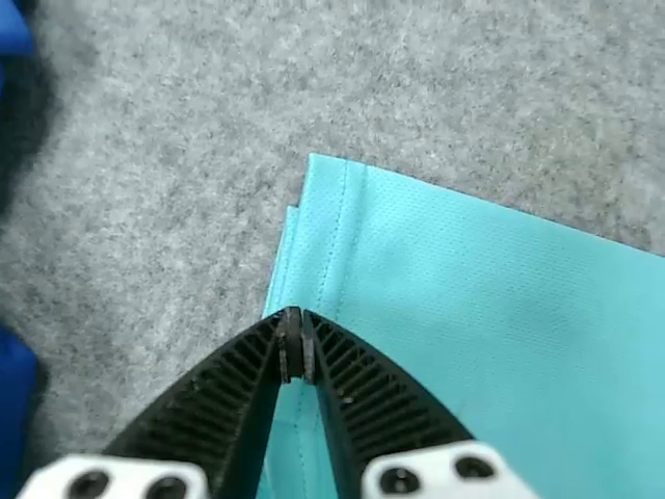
The range from the camera to the teal shirt at (468, 313) is 14.3 cm.
From the lens, the surface at (600, 314) is about 14.6 cm away.
The surface at (472, 477) sits 7.5 cm from the camera.
